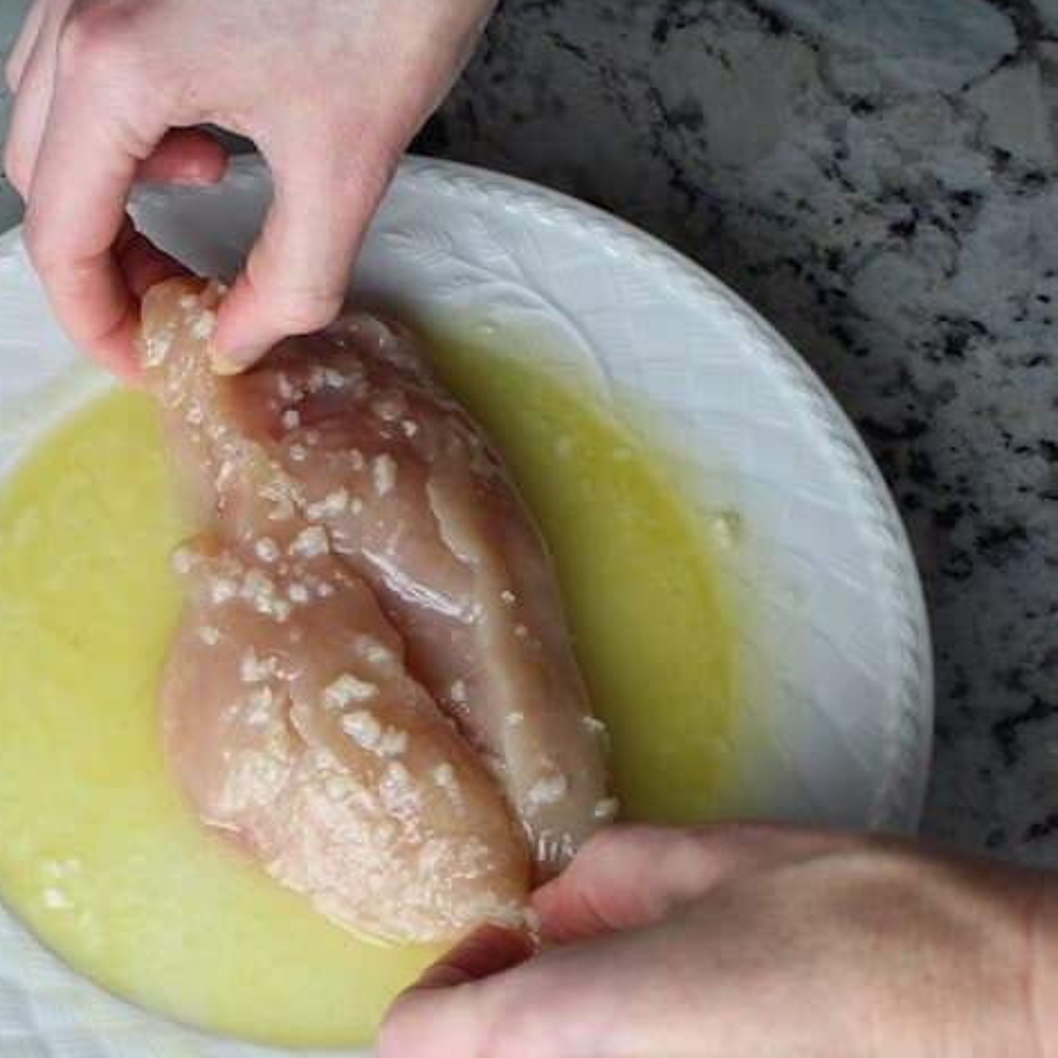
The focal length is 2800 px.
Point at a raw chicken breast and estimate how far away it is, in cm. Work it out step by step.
Position in the image: (385, 585)
Edge pixels: (210, 284), (475, 917)
Apparent span = sqrt((475 - 210)**2 + (917 - 284)**2) = 686 px
Real span ~ 15.1 cm
Distance = focal length * real span / apparent span = 2800 * 15.1 / 686 = 61.6 cm
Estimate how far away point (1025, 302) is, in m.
0.702
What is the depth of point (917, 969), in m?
0.467
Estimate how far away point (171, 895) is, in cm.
61.2
